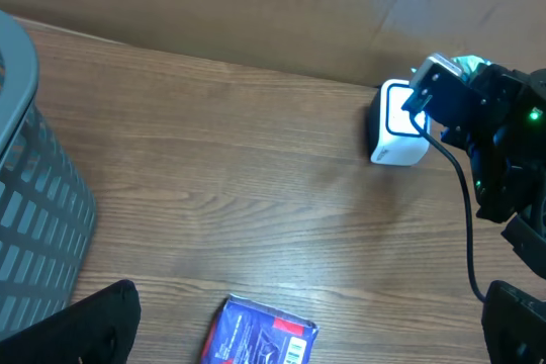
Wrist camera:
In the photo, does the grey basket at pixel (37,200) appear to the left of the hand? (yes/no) Yes
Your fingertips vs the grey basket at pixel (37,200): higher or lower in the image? Lower.
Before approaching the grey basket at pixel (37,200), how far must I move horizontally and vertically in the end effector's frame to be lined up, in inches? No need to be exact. 9 in left, then 3 in down.
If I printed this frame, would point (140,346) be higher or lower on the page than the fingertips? Lower.
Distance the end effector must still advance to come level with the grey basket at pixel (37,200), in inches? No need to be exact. 7 in.
